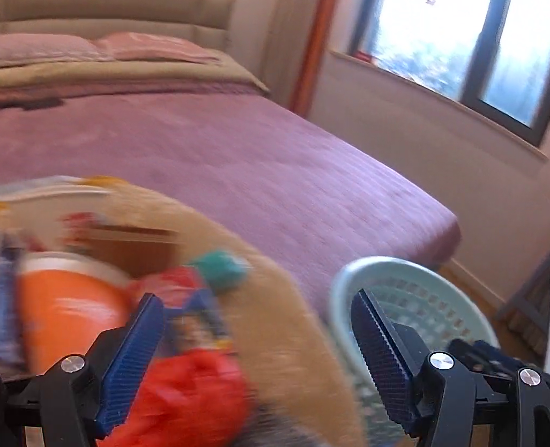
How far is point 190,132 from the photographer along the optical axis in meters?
1.125

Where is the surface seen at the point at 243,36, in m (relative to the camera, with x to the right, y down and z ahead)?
(-0.241, -1.513, 2.359)

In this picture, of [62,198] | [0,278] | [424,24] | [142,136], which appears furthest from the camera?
[424,24]

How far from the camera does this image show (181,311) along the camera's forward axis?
0.241 m

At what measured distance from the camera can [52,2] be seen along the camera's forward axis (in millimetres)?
1225

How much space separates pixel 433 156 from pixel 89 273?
1.958 meters

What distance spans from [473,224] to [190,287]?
1.867 meters

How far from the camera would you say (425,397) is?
6.9cm

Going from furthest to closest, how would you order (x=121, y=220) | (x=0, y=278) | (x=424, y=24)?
1. (x=424, y=24)
2. (x=121, y=220)
3. (x=0, y=278)

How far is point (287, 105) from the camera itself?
2.395 m

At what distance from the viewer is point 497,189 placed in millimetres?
1526

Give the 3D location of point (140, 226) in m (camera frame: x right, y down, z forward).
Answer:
(-0.143, 0.004, 0.332)

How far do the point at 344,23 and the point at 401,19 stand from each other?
0.415 m

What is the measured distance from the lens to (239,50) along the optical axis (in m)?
2.417

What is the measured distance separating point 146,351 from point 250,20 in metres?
2.786

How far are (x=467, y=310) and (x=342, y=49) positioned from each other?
7.136 feet

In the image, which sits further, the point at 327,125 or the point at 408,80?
the point at 327,125

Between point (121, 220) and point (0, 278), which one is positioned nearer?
point (0, 278)

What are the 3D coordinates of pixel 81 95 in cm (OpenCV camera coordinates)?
(-85.2, -56.4, 119.6)

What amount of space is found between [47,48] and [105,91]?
1.258 feet

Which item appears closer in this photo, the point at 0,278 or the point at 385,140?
the point at 0,278

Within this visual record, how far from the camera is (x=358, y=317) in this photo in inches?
4.32

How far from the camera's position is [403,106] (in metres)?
1.859
